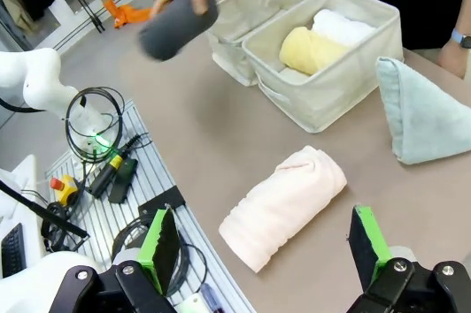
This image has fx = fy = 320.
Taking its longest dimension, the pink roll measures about 21.6 centimetres.
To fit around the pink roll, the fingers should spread 9.9 centimetres.
